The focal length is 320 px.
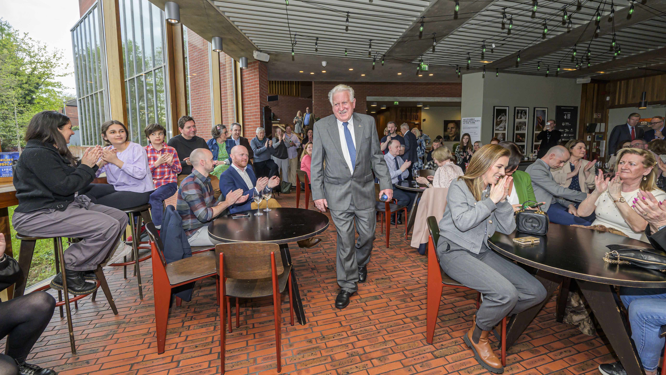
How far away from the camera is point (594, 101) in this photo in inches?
484

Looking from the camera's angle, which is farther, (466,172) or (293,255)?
(293,255)

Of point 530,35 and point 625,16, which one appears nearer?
point 625,16

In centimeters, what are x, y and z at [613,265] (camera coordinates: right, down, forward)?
(148, 41, 171)

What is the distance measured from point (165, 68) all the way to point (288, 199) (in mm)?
4042

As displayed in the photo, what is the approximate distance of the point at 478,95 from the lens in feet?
34.0

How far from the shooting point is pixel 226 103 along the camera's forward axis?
9.02 m

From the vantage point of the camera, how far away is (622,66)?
32.7 feet

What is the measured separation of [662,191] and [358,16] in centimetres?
500

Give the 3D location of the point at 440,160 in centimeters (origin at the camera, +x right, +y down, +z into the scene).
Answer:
(141, -36, 423)

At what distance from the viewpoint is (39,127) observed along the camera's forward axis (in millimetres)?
2291

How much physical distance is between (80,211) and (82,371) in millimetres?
1118

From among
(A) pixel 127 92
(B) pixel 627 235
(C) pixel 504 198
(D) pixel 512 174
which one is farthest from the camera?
(A) pixel 127 92

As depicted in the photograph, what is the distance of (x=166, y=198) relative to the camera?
3.97 metres

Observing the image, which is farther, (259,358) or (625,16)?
(625,16)

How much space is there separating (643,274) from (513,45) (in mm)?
7610

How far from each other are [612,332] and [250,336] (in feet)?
7.88

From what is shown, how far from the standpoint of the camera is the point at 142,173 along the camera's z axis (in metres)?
3.35

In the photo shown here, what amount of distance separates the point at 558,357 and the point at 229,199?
9.15 ft

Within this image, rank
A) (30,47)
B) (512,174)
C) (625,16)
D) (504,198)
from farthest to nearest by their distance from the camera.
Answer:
(625,16), (30,47), (512,174), (504,198)

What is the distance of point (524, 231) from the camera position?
2.25m

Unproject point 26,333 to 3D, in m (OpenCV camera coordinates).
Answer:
(-1.72, 0.82, 1.80)

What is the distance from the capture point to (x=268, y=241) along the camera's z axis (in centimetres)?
215
